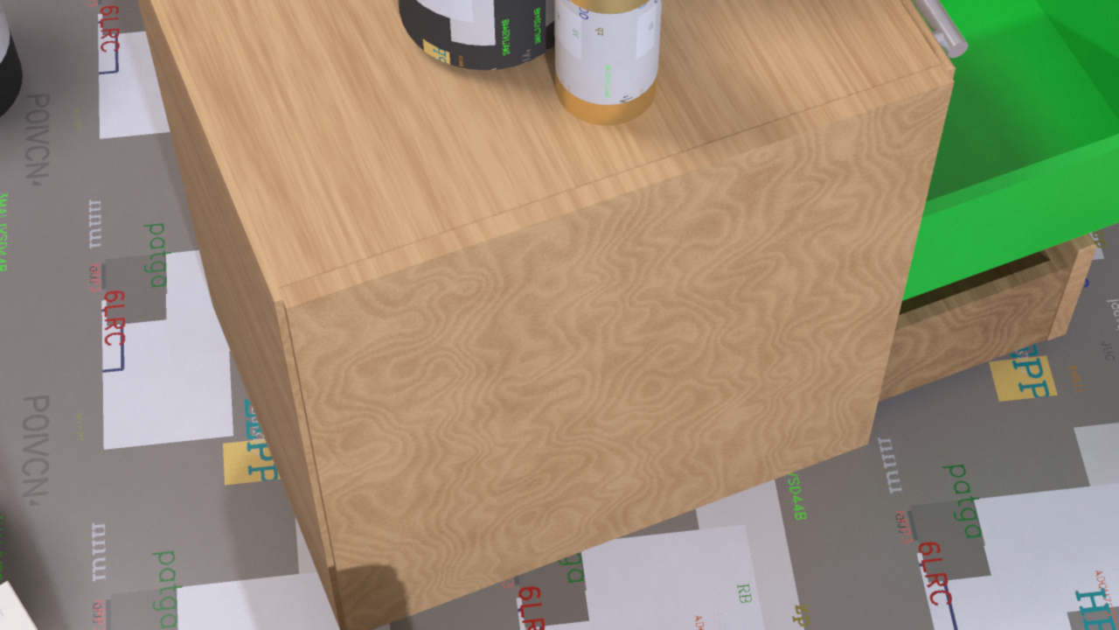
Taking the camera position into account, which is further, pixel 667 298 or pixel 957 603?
pixel 957 603

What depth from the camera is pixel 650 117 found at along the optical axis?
3.220 feet

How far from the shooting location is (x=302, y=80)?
3.257 ft

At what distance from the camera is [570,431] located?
1115 mm

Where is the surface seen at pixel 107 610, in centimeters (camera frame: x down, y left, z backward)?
(16.2, 24.9, -121.5)

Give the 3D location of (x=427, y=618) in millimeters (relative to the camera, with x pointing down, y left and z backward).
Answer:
(166, 73, -1213)

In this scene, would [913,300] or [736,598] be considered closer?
[736,598]

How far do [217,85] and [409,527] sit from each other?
263mm

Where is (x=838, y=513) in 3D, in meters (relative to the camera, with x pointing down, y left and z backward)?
(0.112, -0.158, -1.247)

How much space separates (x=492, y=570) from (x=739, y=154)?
1.111ft

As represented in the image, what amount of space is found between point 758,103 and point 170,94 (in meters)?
0.299

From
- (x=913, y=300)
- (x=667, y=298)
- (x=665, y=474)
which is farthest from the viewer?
(x=913, y=300)

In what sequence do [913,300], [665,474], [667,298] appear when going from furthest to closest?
[913,300] > [665,474] > [667,298]

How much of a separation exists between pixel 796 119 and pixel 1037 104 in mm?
320

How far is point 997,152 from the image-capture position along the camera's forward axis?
123.3cm

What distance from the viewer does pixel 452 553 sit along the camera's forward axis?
3.847ft

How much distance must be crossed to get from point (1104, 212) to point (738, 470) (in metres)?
0.244

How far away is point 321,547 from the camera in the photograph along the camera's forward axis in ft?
3.731

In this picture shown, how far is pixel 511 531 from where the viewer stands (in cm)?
118.0

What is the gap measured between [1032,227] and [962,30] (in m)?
0.160

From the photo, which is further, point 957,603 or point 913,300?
point 913,300

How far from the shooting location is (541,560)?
1.223 metres

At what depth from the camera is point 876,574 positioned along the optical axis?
122.7 cm
